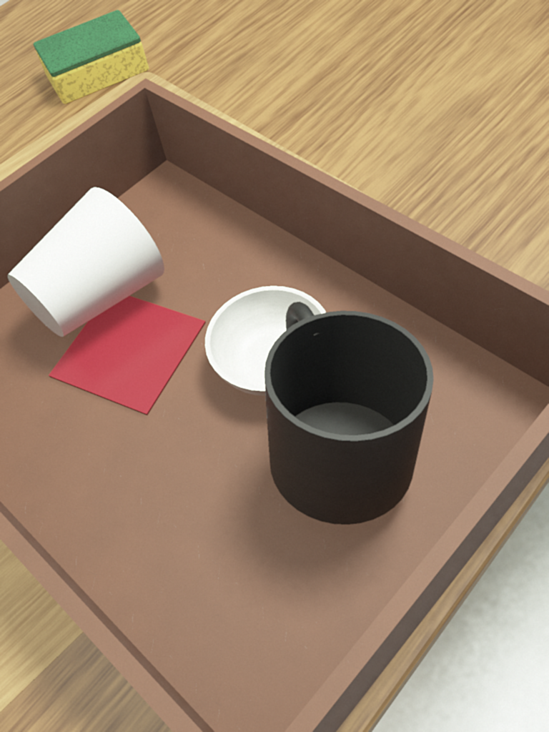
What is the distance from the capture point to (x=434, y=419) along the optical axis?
0.453 meters

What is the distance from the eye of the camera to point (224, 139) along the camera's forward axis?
1.727 ft

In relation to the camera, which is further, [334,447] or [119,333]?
[119,333]

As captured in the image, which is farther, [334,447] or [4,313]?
[4,313]

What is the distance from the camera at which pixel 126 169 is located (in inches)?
23.14

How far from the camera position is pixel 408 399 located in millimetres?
403

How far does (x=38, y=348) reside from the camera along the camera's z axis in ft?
1.706

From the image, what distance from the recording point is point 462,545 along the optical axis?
1.130 feet

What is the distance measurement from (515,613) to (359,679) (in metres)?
0.948

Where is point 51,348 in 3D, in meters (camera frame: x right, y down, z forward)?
(-0.162, -0.013, 0.519)

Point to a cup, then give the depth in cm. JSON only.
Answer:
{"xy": [86, 264], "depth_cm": 47.4}

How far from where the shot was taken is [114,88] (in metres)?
0.687

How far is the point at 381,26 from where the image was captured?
69.4 cm

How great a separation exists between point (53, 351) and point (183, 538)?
7.03 inches

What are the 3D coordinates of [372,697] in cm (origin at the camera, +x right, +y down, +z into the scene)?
(5.1, 17.2, 37.3)

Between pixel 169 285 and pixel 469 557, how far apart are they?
28.8 centimetres

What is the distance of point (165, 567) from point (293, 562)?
75mm

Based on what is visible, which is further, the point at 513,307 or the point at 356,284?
the point at 356,284

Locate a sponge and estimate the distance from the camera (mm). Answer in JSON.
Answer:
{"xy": [91, 56], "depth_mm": 659}
